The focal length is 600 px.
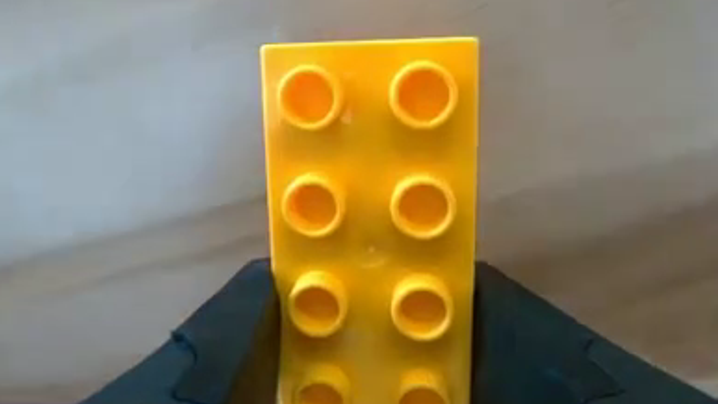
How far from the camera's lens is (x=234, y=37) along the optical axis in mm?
119

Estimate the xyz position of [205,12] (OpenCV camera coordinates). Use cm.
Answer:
(-3.1, -3.9, 11.9)

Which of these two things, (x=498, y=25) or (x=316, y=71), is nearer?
(x=316, y=71)

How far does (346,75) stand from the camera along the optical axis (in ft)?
0.279

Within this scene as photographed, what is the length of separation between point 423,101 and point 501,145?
0.038 metres

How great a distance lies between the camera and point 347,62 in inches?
3.34

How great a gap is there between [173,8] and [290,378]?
7.7cm

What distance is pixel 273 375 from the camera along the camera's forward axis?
0.091m

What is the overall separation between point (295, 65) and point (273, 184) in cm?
1.8

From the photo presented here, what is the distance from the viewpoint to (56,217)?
0.133 meters

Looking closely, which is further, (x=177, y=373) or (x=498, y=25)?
(x=498, y=25)

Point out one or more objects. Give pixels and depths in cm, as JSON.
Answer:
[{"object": "yellow block", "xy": [370, 228], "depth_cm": 8.9}]

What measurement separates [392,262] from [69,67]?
85 mm

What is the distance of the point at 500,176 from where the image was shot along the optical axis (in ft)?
0.390

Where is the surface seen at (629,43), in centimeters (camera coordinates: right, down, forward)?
(4.8, -2.9, 11.1)

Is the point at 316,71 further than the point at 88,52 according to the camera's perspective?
No

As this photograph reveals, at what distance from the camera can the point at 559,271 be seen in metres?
0.121

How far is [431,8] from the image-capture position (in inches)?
4.47
